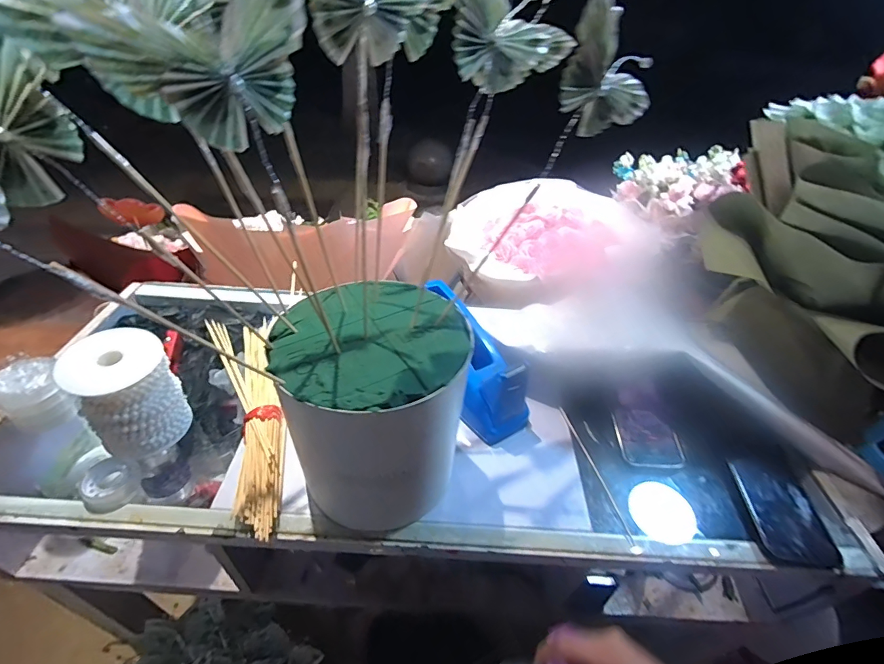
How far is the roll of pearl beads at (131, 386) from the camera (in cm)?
45.5
